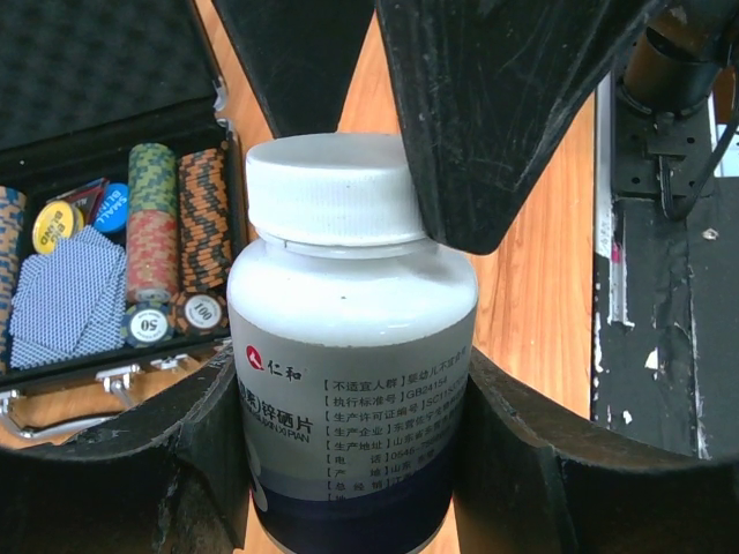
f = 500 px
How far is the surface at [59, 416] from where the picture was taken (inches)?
Maybe 15.1in.

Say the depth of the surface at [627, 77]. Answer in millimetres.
I'd estimate 405mm.

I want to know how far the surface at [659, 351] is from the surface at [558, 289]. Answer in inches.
Approximately 3.1in.

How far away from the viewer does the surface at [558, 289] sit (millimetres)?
Maybe 369mm.

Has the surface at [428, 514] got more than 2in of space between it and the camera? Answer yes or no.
Yes

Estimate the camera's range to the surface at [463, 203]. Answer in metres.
The depth is 0.074m.

